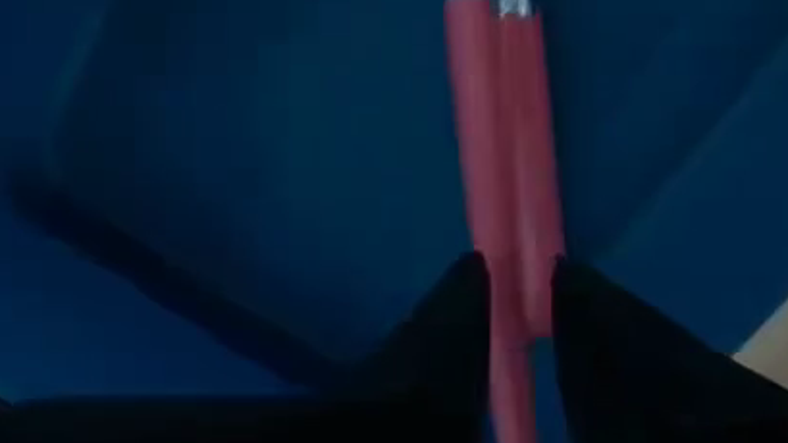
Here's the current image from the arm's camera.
(1) 100 mm forward along the gripper axis — would that still leave it short of the red-handled fork at pixel column 525, row 118?
Solution: No.
(2) up or down, end-effector frame, gripper line to the red-handled fork at pixel column 525, row 118, how far
Solution: That's 14 mm up, gripper frame.
